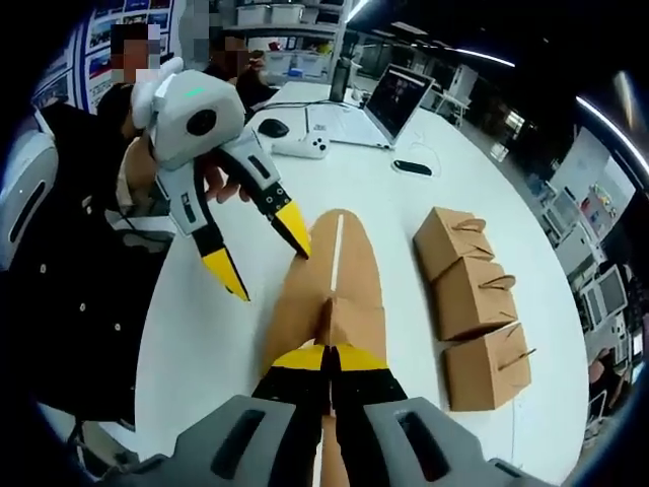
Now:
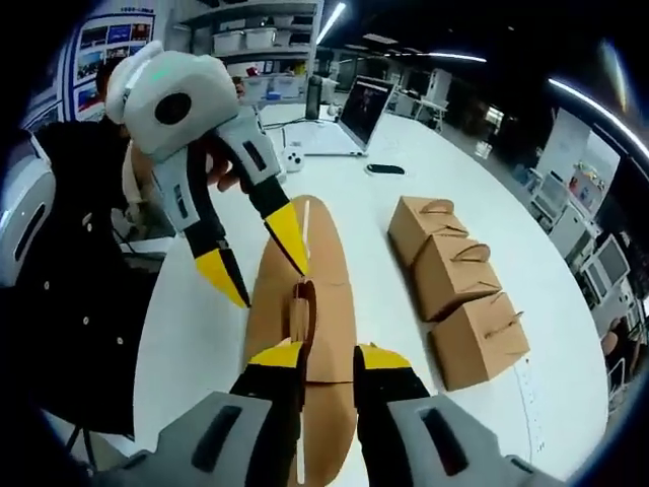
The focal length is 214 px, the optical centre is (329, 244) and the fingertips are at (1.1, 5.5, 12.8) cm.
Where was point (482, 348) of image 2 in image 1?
[493, 379]
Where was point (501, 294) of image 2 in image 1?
[517, 326]
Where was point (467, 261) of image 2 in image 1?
[493, 288]
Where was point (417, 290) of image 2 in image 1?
[437, 307]
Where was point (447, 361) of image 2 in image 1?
[457, 384]
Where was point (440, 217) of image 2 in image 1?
[471, 236]
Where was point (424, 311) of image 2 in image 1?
[441, 330]
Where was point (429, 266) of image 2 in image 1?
[454, 286]
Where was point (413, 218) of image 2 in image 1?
[445, 234]
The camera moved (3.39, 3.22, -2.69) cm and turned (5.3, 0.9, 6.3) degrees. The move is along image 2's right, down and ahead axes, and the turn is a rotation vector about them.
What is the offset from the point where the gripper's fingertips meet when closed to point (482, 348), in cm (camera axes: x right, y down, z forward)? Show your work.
Same point in image 1: (493, 379)
Lens distortion: too large to triangulate
Depth ≈ 16.1 cm
Right of the camera ≈ 15.8 cm
Down from the camera ≈ 10.8 cm
From the fingertips = (right, down, depth) - fingertips = (15.8, 10.8, 16.1) - (1.1, 5.5, 12.8) = (14.7, 5.3, 3.3) cm
Would closing now pinch that exact spot? no
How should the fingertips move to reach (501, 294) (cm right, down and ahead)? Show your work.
Same point in image 1: (517, 326)
Lens distortion: too large to triangulate
Depth ≈ 20.7 cm
Right of the camera ≈ 22.4 cm
Down from the camera ≈ 6.6 cm
From the fingertips = (right, down, depth) - fingertips = (22.4, 6.6, 20.7) - (1.1, 5.5, 12.8) = (21.3, 1.1, 7.9) cm
Would closing now pinch that exact spot? no
